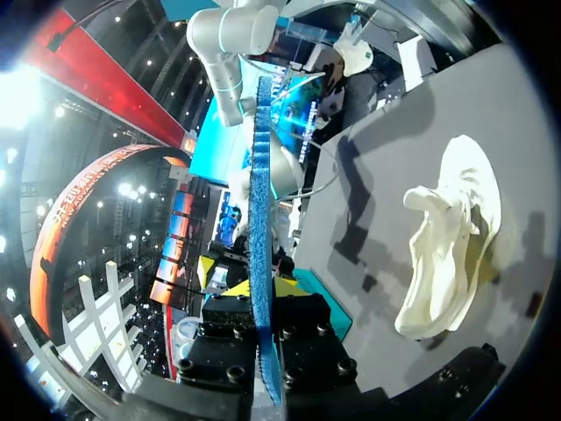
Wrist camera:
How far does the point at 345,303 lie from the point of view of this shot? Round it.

43 cm

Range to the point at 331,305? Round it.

45 cm

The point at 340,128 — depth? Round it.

248 cm

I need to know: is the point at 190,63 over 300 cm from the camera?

yes

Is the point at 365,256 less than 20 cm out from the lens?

no

